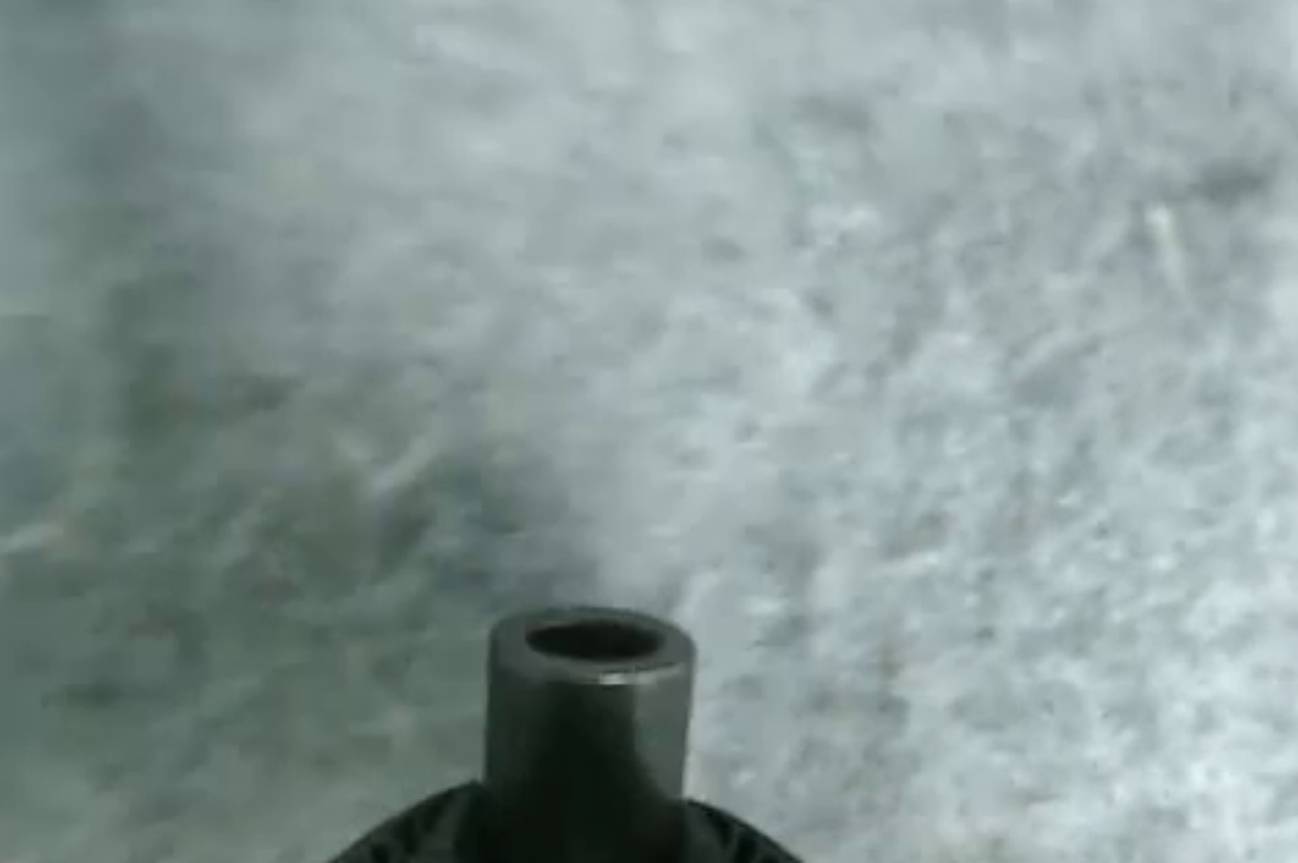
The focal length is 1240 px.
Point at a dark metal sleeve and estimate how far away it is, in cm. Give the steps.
Position in the image: (592, 685)
Edges: (485, 812), (680, 822)
Size in the image = sqrt((680 - 485)^2 + (822 - 812)^2) = 195 px
True size ≈ 1.8 cm
Depth = focal length * true size / size in the image = 1240 * 1.8 / 195 = 11.4 cm
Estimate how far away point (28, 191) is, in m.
0.15
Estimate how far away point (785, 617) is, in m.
0.14
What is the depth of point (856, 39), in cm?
13.6
